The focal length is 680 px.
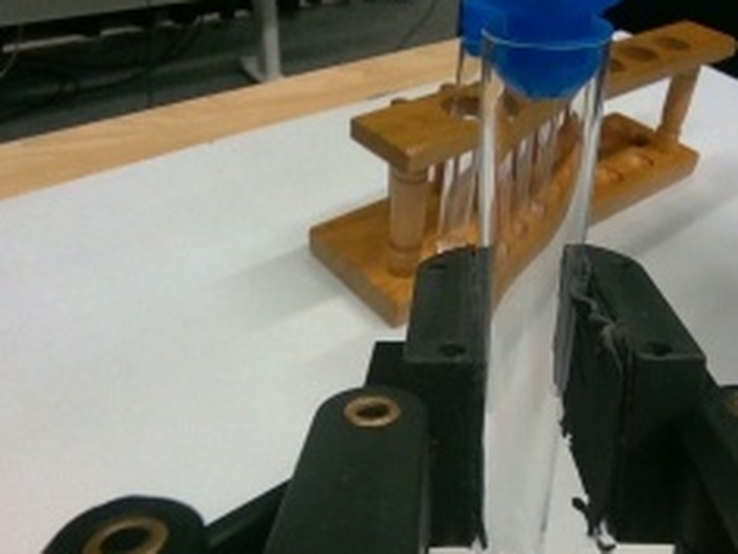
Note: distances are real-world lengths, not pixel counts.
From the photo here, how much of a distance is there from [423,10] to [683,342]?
8.411ft

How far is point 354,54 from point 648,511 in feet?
7.071

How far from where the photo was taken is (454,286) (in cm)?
9.0

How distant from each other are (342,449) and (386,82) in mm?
508

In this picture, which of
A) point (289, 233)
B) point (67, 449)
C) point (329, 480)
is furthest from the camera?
point (289, 233)

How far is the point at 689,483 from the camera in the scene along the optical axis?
69 mm

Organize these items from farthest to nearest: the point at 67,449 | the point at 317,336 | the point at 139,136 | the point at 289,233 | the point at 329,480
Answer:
1. the point at 139,136
2. the point at 289,233
3. the point at 317,336
4. the point at 67,449
5. the point at 329,480

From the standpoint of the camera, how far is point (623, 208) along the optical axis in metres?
0.372

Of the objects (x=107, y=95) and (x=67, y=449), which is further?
(x=107, y=95)

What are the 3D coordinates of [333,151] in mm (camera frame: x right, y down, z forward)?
(-20, -75, 417)

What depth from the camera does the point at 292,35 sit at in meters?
2.208

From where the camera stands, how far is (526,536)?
97 mm

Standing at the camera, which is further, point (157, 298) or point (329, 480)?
point (157, 298)

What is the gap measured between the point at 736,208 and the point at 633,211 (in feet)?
0.219

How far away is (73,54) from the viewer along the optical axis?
6.630 feet

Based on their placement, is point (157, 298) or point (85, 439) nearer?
point (85, 439)

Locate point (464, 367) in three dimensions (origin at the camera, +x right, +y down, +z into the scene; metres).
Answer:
(0.011, 0.010, 0.074)

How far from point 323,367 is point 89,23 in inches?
82.87

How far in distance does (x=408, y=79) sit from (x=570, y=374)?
1.616 feet

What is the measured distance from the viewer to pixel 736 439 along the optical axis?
0.062 metres

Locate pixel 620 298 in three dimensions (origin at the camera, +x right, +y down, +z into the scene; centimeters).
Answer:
(3.1, 0.3, 8.1)

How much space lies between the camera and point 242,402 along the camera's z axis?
267mm

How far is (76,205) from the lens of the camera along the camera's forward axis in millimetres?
367
